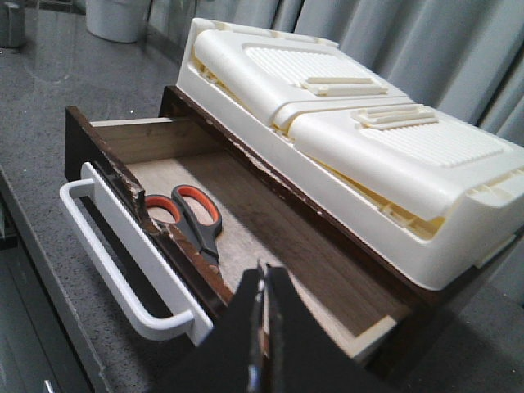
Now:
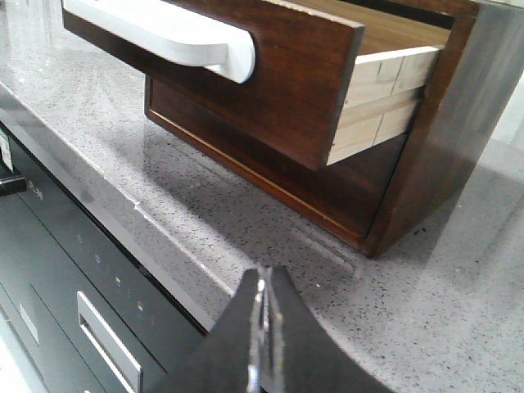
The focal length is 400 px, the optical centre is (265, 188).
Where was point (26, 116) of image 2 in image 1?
[20, 220]
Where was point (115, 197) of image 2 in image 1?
[84, 348]
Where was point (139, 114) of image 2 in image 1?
hidden
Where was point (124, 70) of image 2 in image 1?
hidden
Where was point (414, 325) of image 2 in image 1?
out of view
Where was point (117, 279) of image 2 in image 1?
out of view
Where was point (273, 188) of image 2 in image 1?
hidden
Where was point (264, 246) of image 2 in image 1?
out of view
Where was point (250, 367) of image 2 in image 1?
on the gripper
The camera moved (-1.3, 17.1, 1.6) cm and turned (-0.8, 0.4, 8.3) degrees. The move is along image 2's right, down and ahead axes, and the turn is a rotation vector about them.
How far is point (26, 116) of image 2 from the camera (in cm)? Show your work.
In image 1: (20, 220)
Lens distortion: small
Corrected for the turn = (20, 220) rotated by (0.8, -0.4, -8.3) degrees = (23, 250)
Parallax in y = 250 − 116 = 134 px
Pixels from centre = 250 − 188 = 62 px
Depth = (focal length × move down − pixels from centre × move ahead) / parallax = (400 × 17.1 − 62 × 1.6) / 134 = (6840 − 99.2) / 134 = 6740.8 / 134 = 50.3 cm
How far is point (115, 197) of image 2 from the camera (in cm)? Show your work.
In image 1: (84, 348)
Lens distortion: small
Corrected for the turn = (84, 348) rotated by (0.8, -0.4, -8.3) degrees = (106, 367)
Parallax in y = 367 − 197 = 170 px
Pixels from centre = 367 − 188 = 179 px
Depth = (focal length × move down − pixels from centre × move ahead) / parallax = (400 × 17.1 − 179 × 1.6) / 170 = (6840 − 286.4) / 170 = 6553.6 / 170 = 38.6 cm
